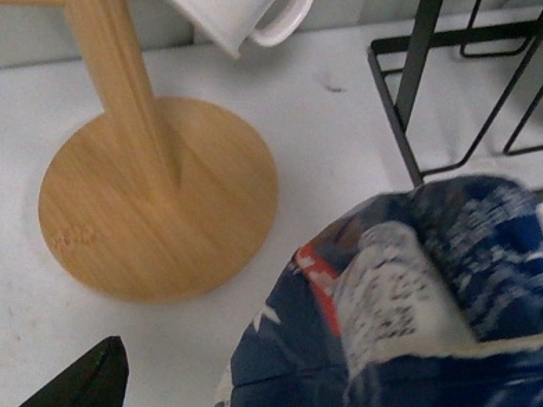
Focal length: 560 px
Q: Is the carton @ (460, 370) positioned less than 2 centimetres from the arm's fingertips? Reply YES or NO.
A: NO.
